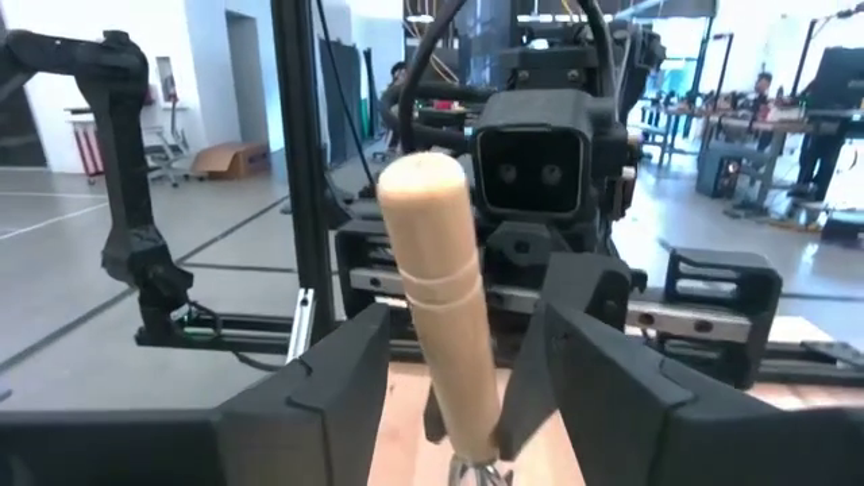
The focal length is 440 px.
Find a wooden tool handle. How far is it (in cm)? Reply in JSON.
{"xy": [424, 200], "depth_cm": 8.8}
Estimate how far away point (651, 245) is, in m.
3.429
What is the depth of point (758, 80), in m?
4.472
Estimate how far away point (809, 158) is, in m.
4.009
